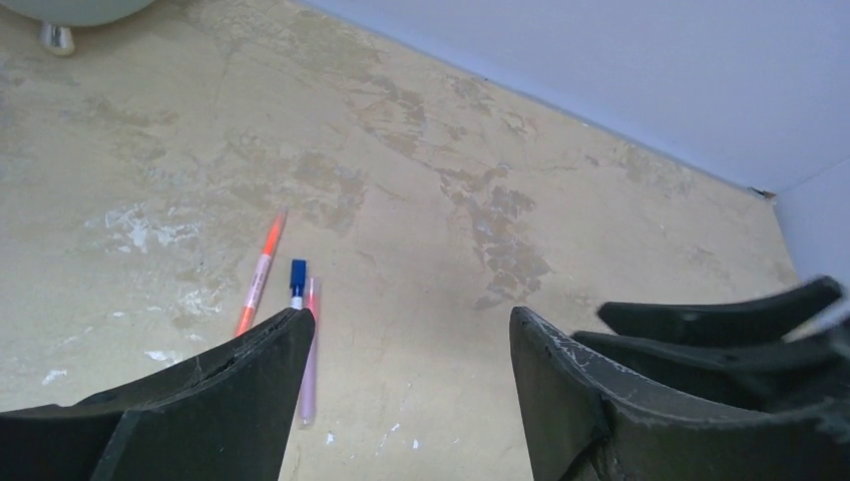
Operator: How far to go forward till I'm level with the orange pen located at (264, 265) in m? Roughly is fine. Tell me briefly.
Robot: Still 0.15 metres.
Operator: Robot self-check: advance 0.27 metres in gripper direction; still short of the pink pen located at (314, 286)? Reply YES or NO.
Robot: NO
Operator: Should the jaws be shifted right to match up with the orange pen located at (264, 265)? Reply YES or NO.
Robot: NO
